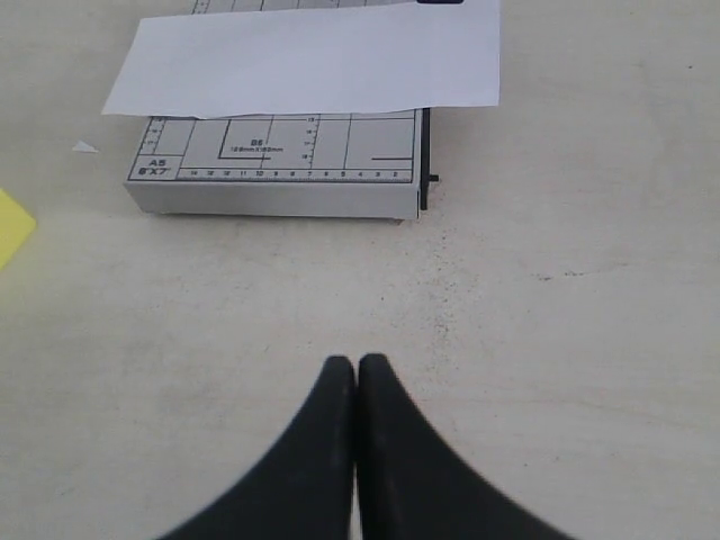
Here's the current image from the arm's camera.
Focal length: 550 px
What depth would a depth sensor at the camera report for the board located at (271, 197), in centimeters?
33.3 centimetres

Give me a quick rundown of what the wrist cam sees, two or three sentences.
A grey board with printed ruler markings sits on a pale, scuffed surface, with a white sheet lying across it. Something yellow pokes in at the left edge, near a small white scrap. The dark gripper fingers come up from the bottom and look closed with nothing held.

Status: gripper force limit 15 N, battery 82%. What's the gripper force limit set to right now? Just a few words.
Set to 15 N

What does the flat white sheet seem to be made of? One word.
Paper

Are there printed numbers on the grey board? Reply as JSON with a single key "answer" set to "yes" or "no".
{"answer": "yes"}

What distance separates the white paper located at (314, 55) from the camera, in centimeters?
37.8 centimetres

